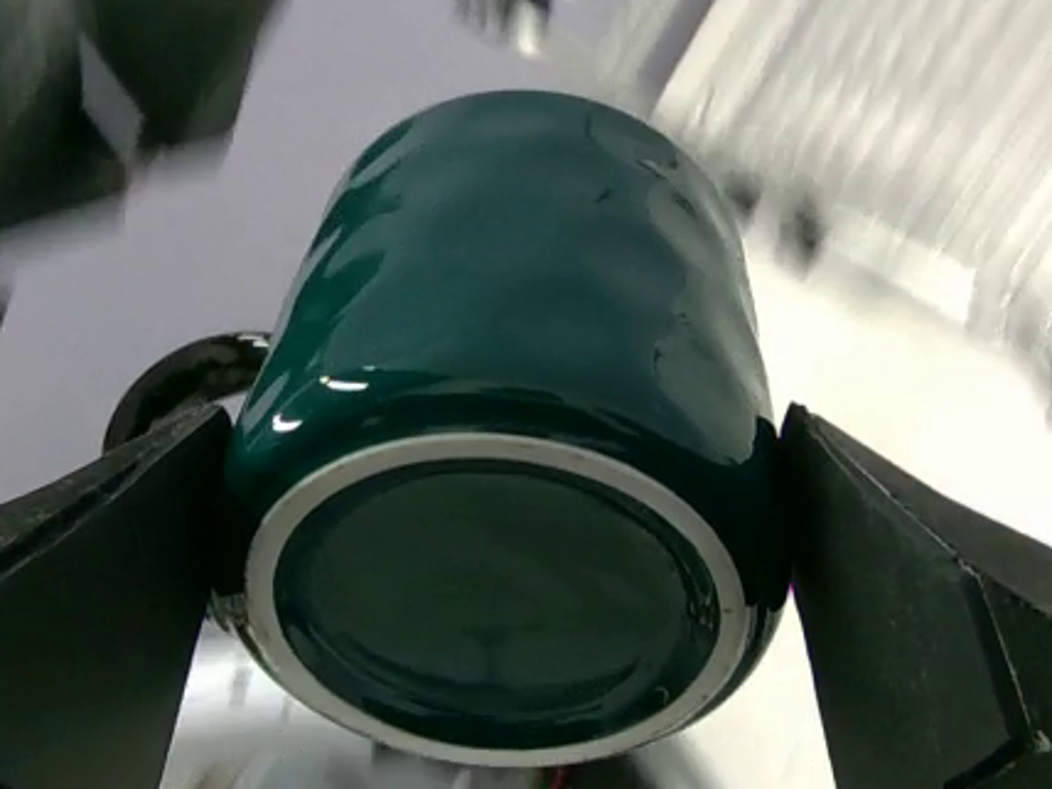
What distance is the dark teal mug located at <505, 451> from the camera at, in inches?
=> about 4.5 inches
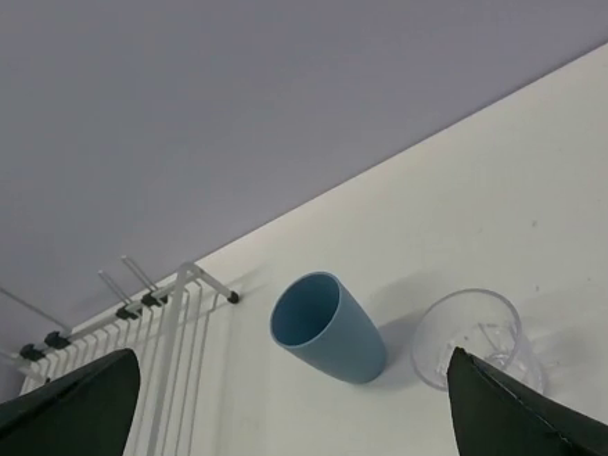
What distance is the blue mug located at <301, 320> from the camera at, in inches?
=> about 20.6 inches
